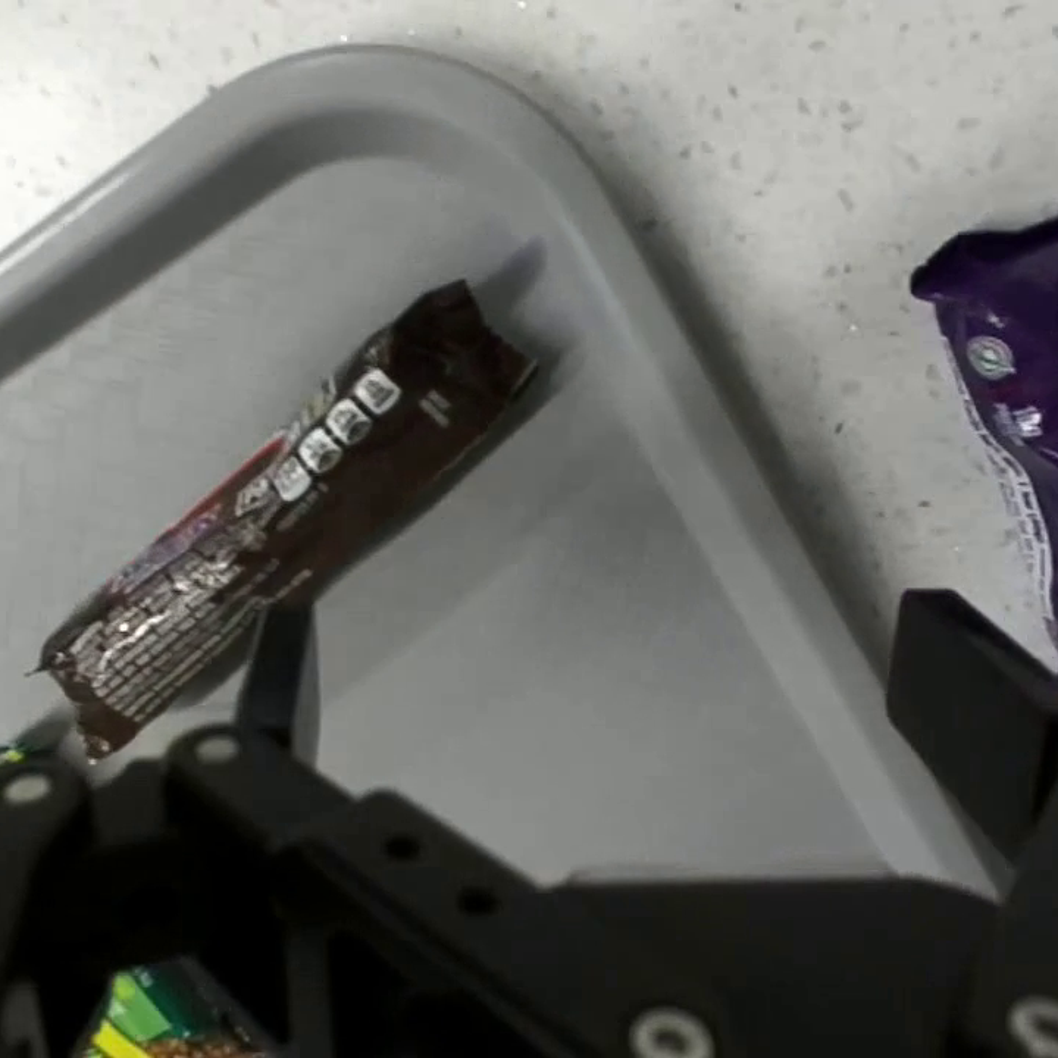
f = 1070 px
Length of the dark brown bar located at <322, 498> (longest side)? roughly 13.2 centimetres
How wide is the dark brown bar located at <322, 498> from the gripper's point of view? roughly 3.4 centimetres
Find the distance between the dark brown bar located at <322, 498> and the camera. roughly 22.0 centimetres
